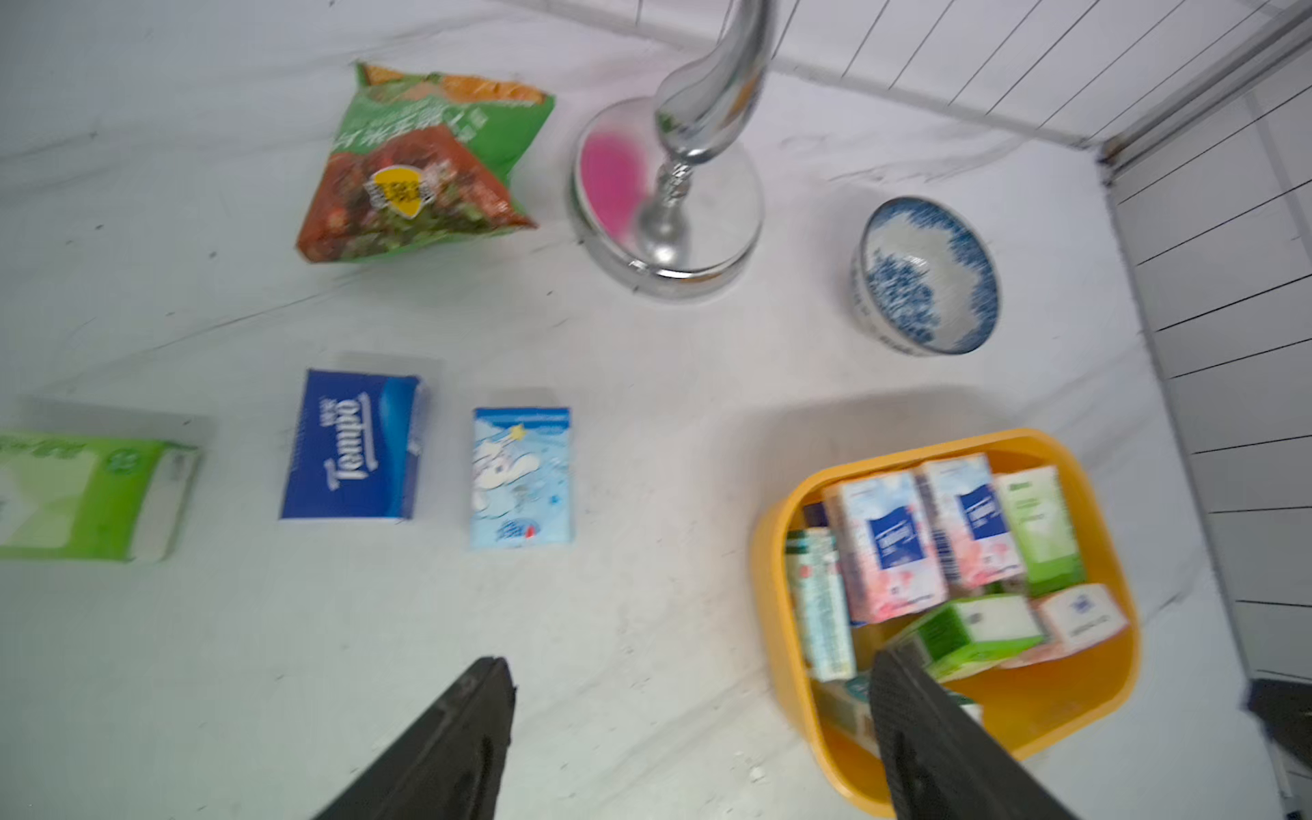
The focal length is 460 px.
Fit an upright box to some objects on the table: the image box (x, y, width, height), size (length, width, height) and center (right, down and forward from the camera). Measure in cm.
green and brown snack bag: [297, 64, 257, 198], [13.3, 11.6, 6.3], [-13.2, -13.8, 28.1] cm

